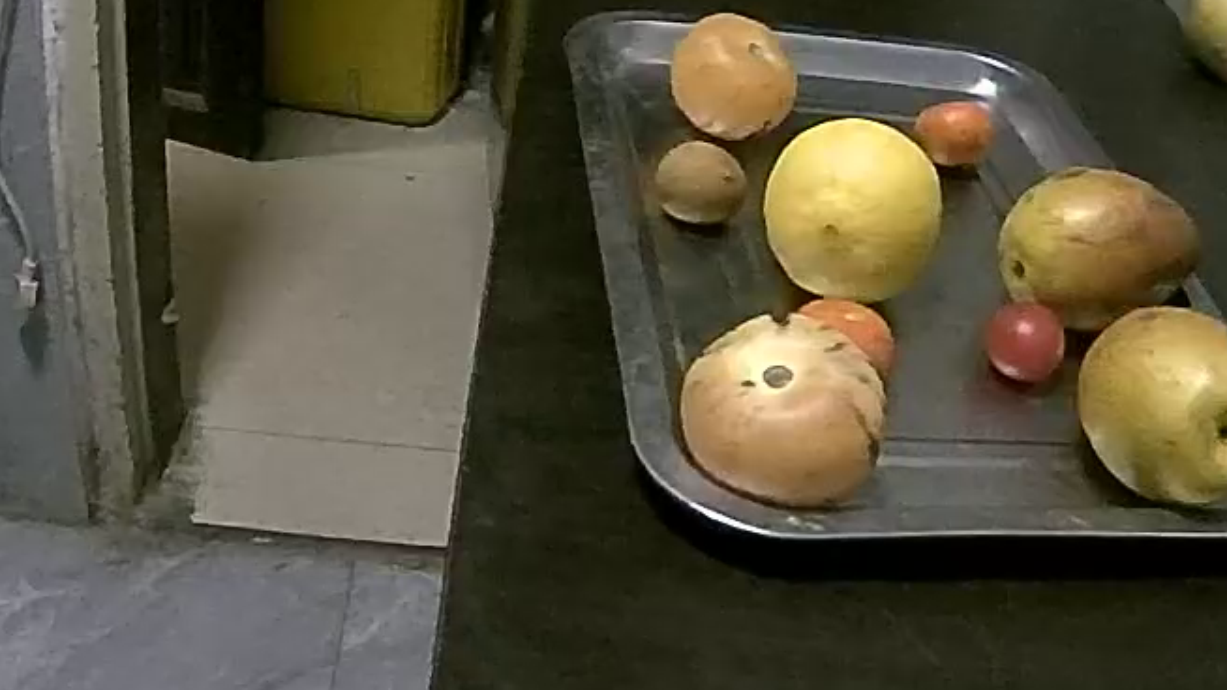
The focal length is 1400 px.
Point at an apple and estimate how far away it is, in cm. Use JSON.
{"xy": [781, 409], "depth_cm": 33.3}
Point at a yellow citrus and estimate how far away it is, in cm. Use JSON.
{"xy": [852, 209], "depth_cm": 40.3}
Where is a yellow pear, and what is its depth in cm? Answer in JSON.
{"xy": [1181, 400], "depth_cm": 34.3}
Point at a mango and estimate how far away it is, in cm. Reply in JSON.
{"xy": [1096, 240], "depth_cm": 41.4}
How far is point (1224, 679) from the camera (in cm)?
32.8
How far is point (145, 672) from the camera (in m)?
1.183
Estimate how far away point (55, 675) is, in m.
1.160
